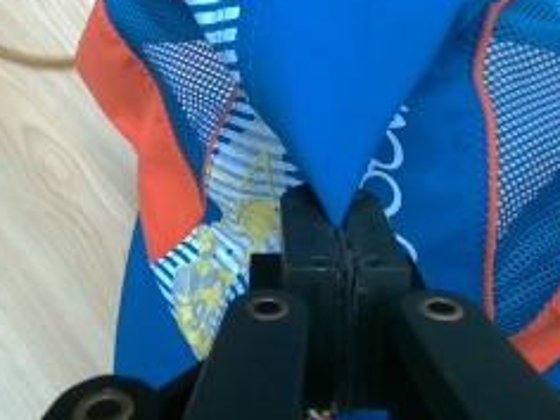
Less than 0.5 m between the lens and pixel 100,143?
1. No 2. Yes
2
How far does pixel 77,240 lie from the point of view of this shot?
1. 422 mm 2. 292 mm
2
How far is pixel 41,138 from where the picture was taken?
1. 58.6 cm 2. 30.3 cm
2
